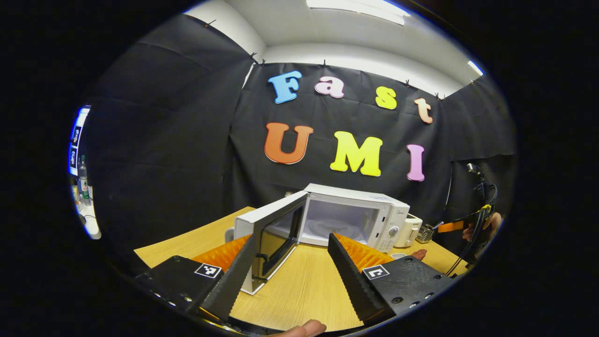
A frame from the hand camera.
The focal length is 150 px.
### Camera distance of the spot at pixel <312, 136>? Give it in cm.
93.9 cm

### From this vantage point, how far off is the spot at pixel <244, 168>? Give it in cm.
92.3 cm

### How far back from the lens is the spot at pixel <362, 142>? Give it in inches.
35.8 in

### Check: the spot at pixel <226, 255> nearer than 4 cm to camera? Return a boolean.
False

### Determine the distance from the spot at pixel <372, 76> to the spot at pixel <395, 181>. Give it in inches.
38.8 in

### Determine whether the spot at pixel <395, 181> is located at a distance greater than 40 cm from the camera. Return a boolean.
True

